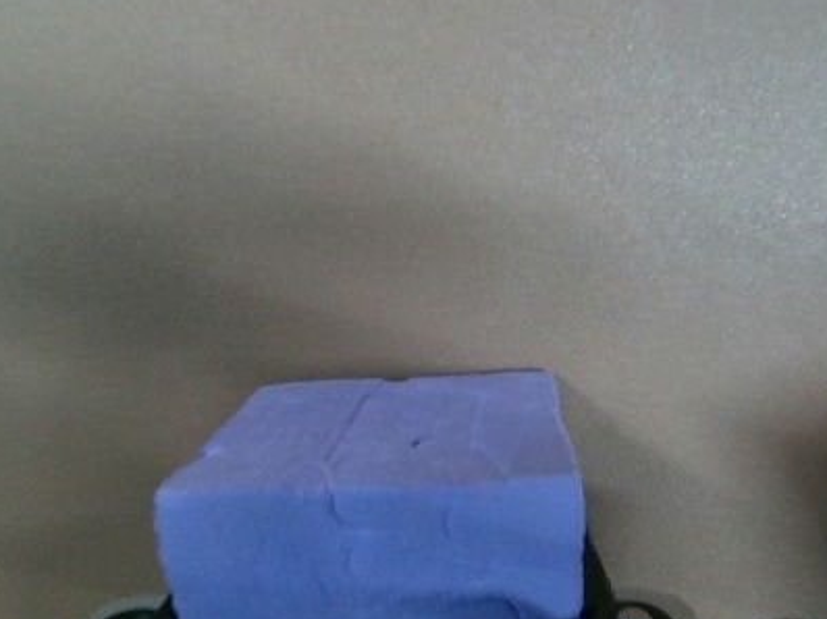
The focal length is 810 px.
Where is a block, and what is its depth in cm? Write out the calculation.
Location: (372, 536)
Opposite edges: (161, 557), (580, 557)
Size in the image = 580 - 161 = 419 px
Actual size ≈ 5.7 cm
Distance from the camera = focal length * actual size / size in the image = 810 * 5.7 / 419 = 11.0 cm
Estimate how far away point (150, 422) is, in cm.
16.7
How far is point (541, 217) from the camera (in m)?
0.161
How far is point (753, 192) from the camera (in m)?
0.159
